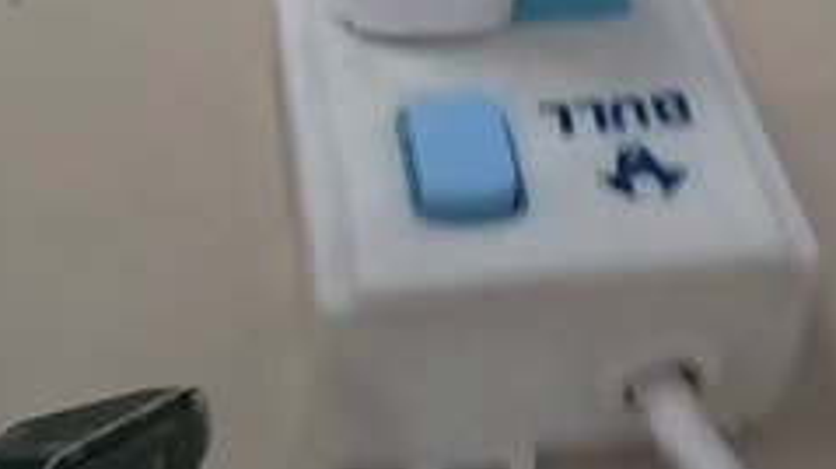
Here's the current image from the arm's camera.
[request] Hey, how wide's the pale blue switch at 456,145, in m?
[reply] To grasp the pale blue switch at 456,145, the gripper must open about 0.013 metres.
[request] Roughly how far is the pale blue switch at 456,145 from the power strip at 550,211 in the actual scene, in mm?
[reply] The 3D distance between the pale blue switch at 456,145 and the power strip at 550,211 comes to 14 millimetres.
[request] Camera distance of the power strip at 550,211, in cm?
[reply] The estimated depth of the power strip at 550,211 from the camera is 16.4 centimetres.
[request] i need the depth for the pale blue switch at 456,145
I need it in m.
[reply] The depth of the pale blue switch at 456,145 is 0.166 metres.
